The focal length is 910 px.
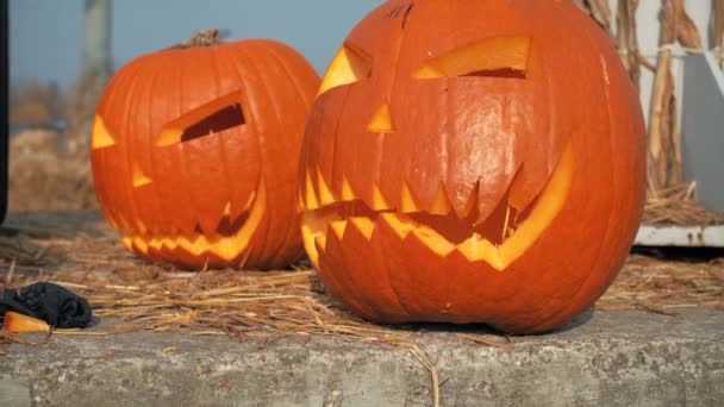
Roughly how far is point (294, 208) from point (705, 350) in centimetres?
167

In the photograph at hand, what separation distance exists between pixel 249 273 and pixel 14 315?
1.31m

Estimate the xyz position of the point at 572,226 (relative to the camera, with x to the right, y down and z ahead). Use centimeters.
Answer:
(50, 6, 220)

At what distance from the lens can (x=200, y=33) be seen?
382 cm

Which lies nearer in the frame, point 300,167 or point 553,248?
point 553,248

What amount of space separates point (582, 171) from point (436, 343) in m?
0.54

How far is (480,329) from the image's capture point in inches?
95.7

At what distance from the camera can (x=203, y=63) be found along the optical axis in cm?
349

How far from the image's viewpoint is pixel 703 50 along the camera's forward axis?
4035mm

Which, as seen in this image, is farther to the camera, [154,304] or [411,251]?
[154,304]

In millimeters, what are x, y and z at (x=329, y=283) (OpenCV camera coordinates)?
(-89, 218, 2480)

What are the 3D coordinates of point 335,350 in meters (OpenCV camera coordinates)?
(-0.06, 0.34, 2.10)

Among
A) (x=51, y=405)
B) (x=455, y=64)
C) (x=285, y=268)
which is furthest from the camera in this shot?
(x=285, y=268)

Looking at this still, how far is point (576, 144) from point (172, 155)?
169cm

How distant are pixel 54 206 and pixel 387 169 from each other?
7.08 meters

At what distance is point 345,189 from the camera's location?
232cm

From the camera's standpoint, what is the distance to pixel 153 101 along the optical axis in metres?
3.44

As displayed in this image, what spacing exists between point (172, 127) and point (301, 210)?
1.04m

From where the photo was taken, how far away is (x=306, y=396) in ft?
6.77

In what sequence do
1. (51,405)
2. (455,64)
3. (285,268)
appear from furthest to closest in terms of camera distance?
1. (285,268)
2. (455,64)
3. (51,405)

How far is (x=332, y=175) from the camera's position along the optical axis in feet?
7.80

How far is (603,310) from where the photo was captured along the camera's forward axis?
9.01 feet

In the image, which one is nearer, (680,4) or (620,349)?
(620,349)
